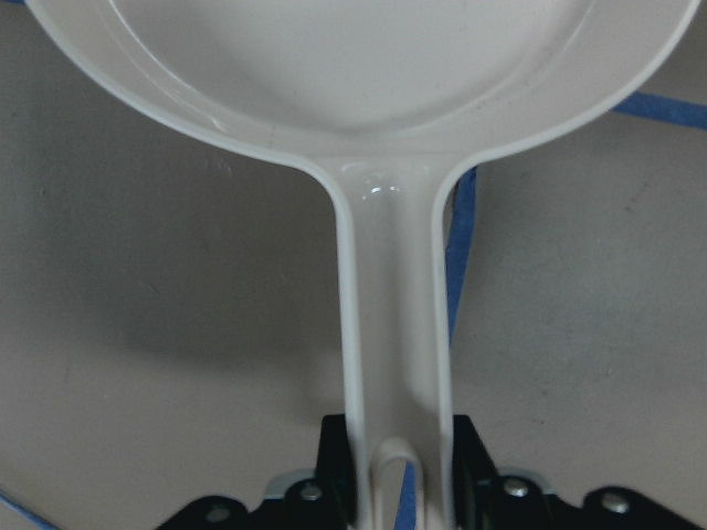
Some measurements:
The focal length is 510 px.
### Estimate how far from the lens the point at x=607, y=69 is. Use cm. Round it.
about 17 centimeters

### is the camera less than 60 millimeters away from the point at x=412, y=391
no

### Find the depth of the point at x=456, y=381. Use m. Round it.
about 0.23 meters

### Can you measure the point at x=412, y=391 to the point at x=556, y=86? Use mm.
about 119 millimeters

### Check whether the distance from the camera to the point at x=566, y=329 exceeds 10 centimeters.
yes

